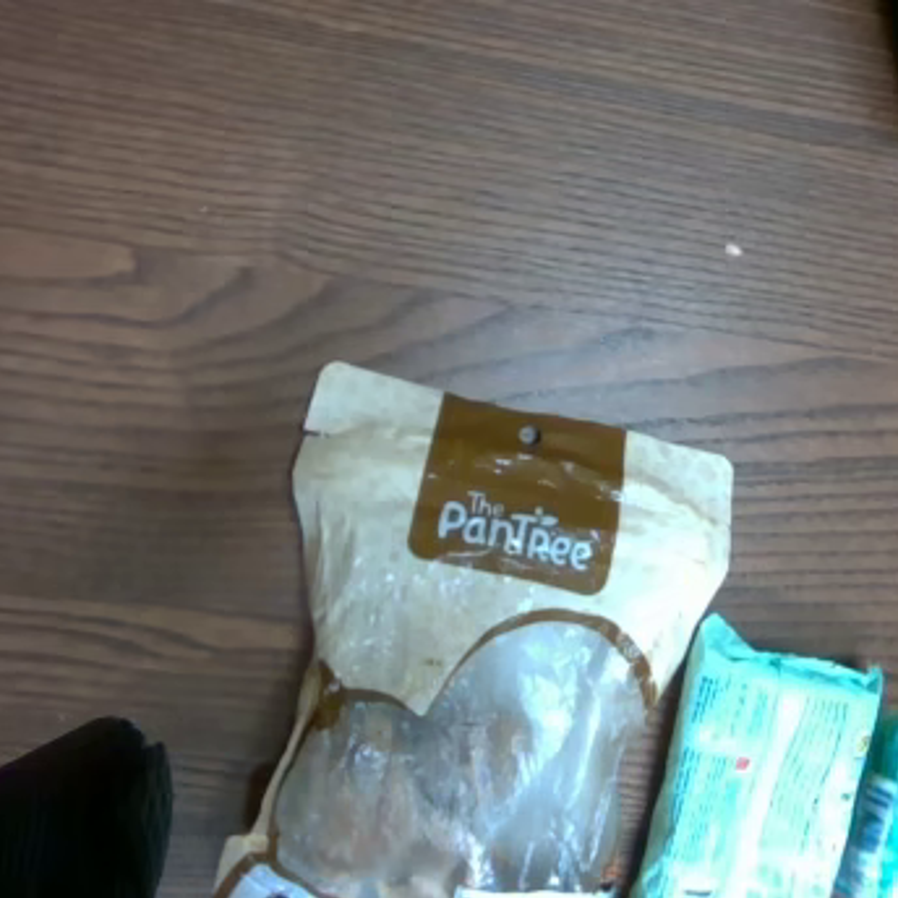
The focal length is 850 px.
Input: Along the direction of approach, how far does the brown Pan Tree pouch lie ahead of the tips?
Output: Something like 18 centimeters.
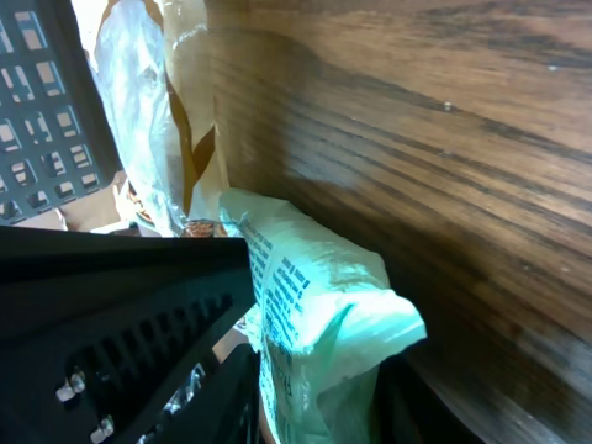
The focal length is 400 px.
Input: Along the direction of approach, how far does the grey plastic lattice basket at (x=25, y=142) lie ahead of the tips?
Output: Something like 26 centimeters.
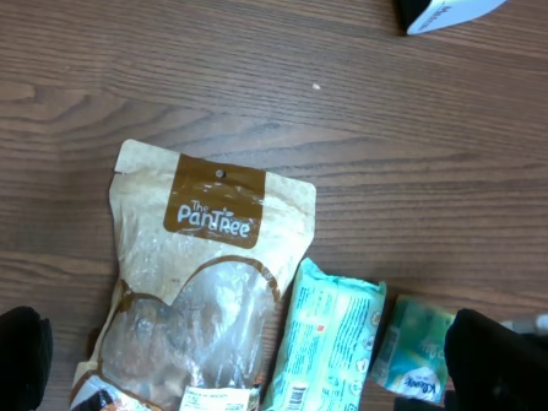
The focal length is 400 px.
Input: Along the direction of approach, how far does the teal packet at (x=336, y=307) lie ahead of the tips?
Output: Something like 16 centimeters.
